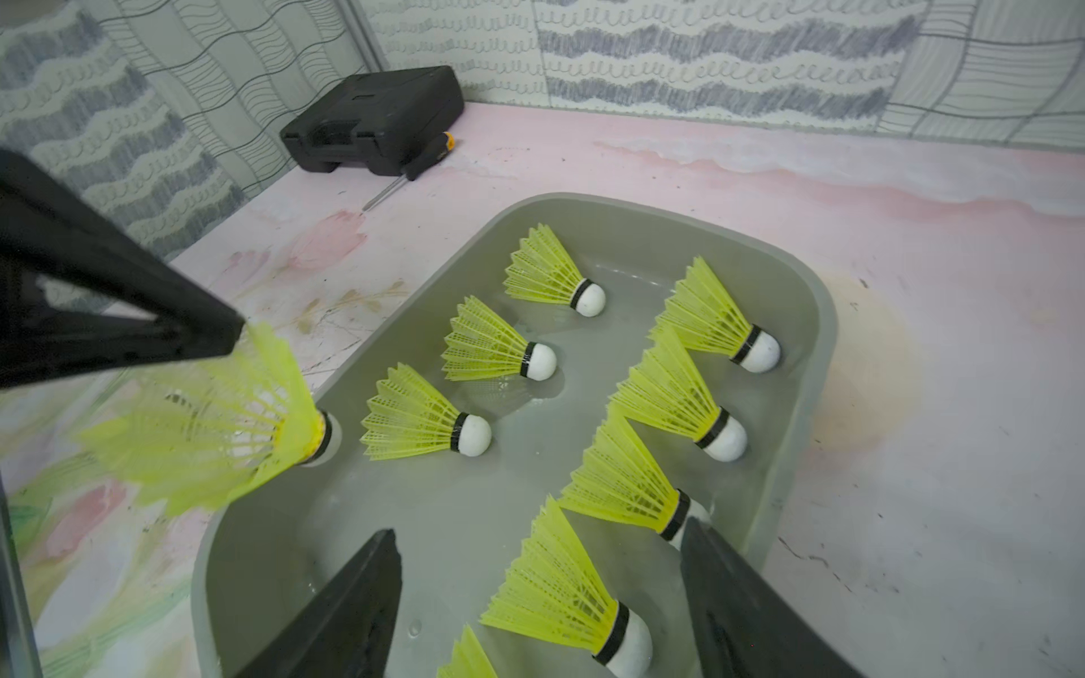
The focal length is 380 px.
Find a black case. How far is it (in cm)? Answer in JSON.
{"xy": [370, 123], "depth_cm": 51.5}
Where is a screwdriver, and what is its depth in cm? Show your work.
Pixel: (442, 144)
Edges: (371, 208), (452, 136)
Apparent size = √((452 - 371)² + (208 - 136)²) = 108 px
Actual size ≈ 14.8 cm
Depth = focal length · actual size / apparent size = 380 · 14.8 / 108 = 52.1 cm
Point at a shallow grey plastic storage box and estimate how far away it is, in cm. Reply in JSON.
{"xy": [458, 504], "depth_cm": 25.5}
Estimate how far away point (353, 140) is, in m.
0.528
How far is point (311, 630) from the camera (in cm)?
6.4
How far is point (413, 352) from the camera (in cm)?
30.2
